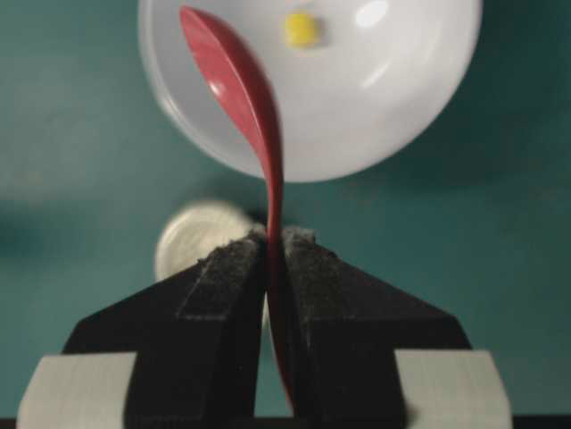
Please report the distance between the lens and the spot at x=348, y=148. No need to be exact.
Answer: Maybe 28 centimeters.
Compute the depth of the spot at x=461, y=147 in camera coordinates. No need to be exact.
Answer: Approximately 32 centimeters.
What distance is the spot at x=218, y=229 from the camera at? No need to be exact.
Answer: Roughly 32 centimeters.
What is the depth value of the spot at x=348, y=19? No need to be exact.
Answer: Looks like 32 centimeters.
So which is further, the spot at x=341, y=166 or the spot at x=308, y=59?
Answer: The spot at x=308, y=59 is deeper.
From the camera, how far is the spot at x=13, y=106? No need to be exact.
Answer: The depth is 37 centimeters.
